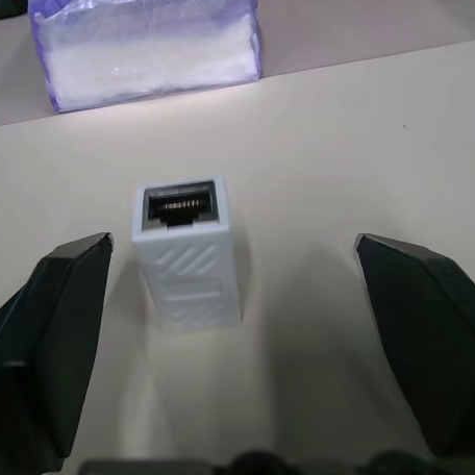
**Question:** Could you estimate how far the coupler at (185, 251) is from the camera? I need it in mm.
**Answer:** 84 mm

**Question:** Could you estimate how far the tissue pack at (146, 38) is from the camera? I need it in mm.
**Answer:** 152 mm

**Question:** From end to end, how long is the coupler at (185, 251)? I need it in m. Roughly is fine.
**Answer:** 0.03 m

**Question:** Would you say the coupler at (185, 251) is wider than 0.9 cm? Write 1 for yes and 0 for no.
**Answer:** 1

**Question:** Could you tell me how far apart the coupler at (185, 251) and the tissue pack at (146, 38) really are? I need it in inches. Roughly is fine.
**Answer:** 4 in

